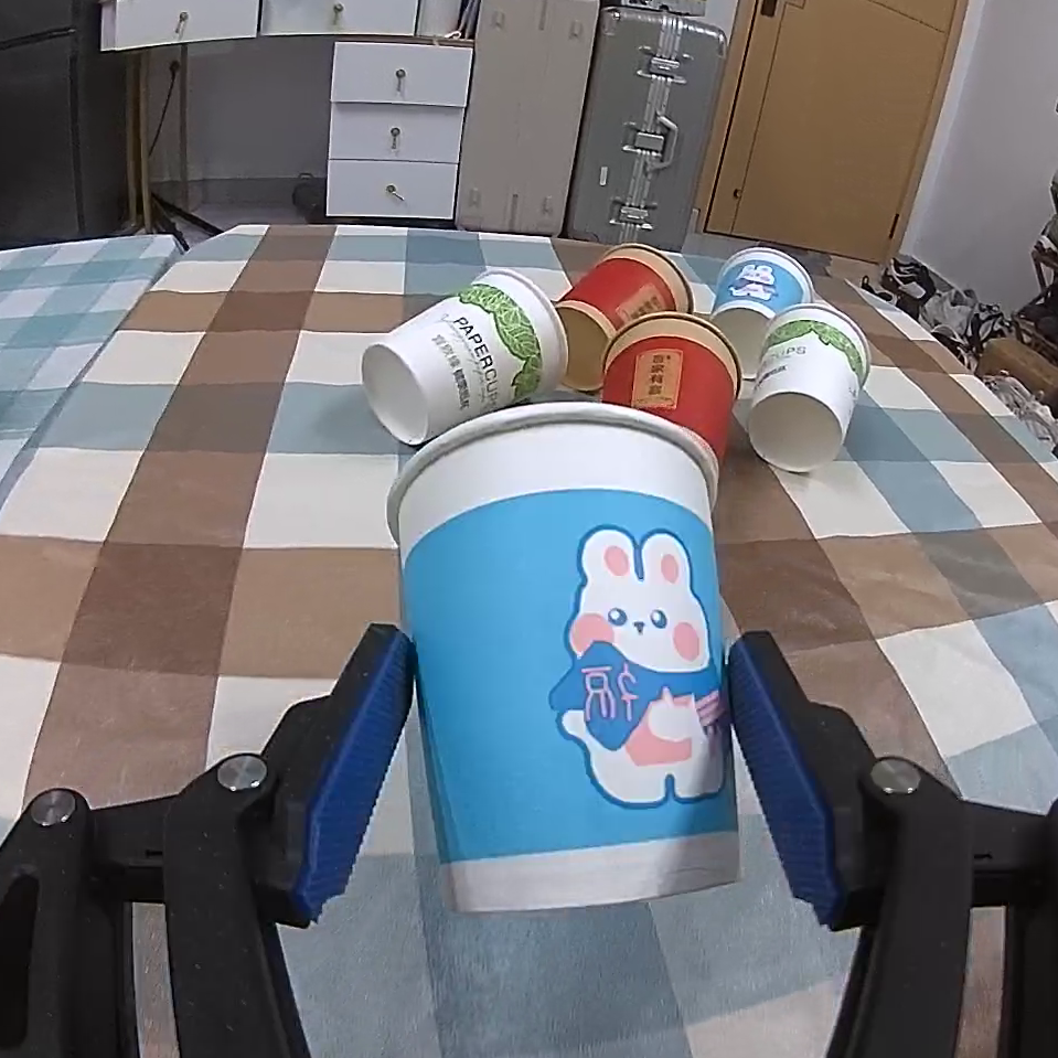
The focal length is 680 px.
Q: What's the blue-and-white cup at pixel (552, 532)'s width? No need to be exact.
A: Approximately 0.05m.
Q: How distant is the red cup at pixel (674, 367) from the blue-and-white cup at pixel (552, 532)? No need to be exact.
A: Somewhere around 0.24m.
Q: What's farther from the viewpoint: the red cup at pixel (674, 367) or the blue-and-white cup at pixel (552, 532)?
A: I'd go with the red cup.
